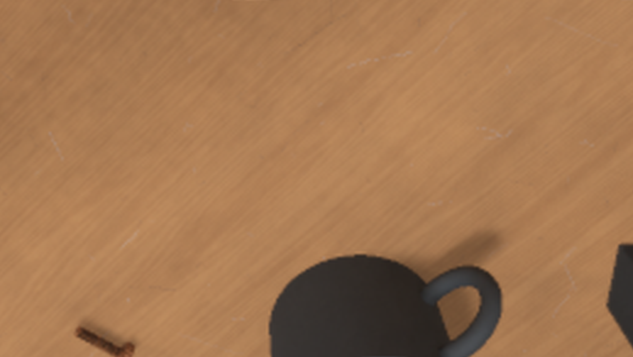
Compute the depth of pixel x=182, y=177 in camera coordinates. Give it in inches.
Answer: 16.3
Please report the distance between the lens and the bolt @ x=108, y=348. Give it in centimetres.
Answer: 45.0
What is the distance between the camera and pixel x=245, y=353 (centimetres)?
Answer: 47.1
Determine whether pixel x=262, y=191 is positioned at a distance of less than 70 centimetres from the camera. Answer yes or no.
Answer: yes
